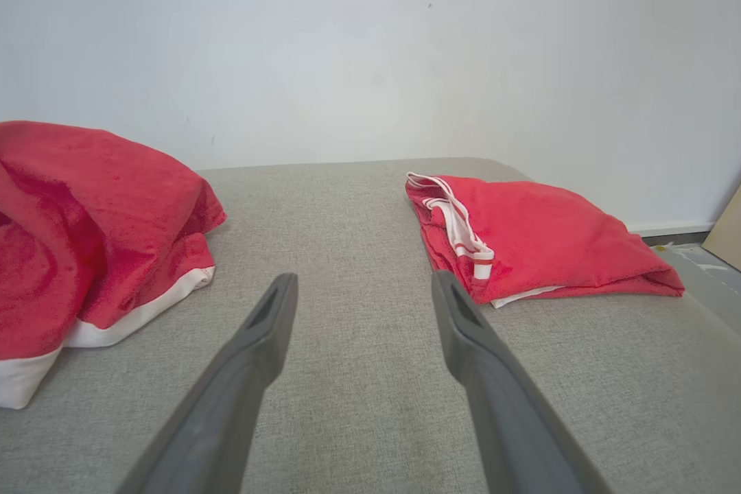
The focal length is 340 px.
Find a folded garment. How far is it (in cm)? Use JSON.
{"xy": [541, 232], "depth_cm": 27.3}
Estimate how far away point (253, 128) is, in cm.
59.4
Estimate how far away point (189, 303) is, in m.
0.23
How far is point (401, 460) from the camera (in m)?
0.17
